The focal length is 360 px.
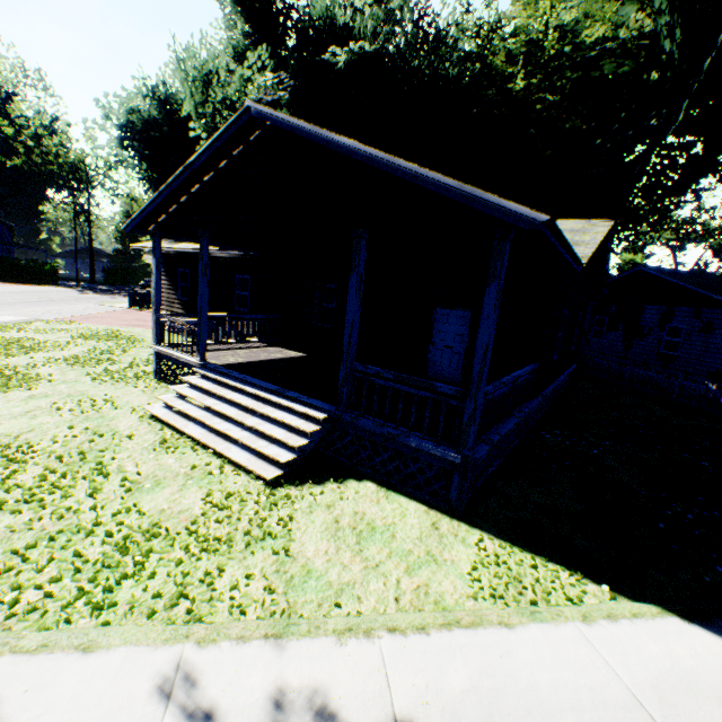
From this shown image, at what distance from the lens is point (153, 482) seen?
19.3 feet

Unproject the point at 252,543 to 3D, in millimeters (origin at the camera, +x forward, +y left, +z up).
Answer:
(4758, 1435, -2401)

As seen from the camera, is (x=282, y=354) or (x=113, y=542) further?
(x=282, y=354)

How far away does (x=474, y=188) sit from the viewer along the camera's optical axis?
4613 mm

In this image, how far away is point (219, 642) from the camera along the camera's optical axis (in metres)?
3.32

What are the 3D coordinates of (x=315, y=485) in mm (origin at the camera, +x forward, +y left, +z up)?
(6309, 798, -2178)

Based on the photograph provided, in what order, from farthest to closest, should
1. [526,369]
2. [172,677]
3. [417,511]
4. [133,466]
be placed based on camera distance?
[526,369]
[133,466]
[417,511]
[172,677]

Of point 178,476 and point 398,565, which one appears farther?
point 178,476

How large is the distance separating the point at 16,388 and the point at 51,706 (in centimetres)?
950

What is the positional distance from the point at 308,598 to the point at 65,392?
9182 millimetres

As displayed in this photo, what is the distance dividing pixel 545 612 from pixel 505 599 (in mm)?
425

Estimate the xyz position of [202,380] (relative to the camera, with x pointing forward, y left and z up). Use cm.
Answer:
(908, 399, -50)

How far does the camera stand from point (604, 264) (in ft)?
48.6

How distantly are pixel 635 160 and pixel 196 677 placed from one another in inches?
1048

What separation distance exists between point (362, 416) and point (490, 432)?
7.79 feet

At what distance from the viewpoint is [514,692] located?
10.4 ft

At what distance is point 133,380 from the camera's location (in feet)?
36.0

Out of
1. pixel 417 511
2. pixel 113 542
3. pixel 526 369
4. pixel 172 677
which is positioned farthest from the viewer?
pixel 526 369

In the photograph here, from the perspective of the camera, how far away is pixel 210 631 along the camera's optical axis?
11.2 ft

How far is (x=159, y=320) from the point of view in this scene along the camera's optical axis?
36.2 ft

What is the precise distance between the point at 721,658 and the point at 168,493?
278 inches

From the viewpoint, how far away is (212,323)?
1794cm

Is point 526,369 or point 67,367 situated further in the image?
point 67,367
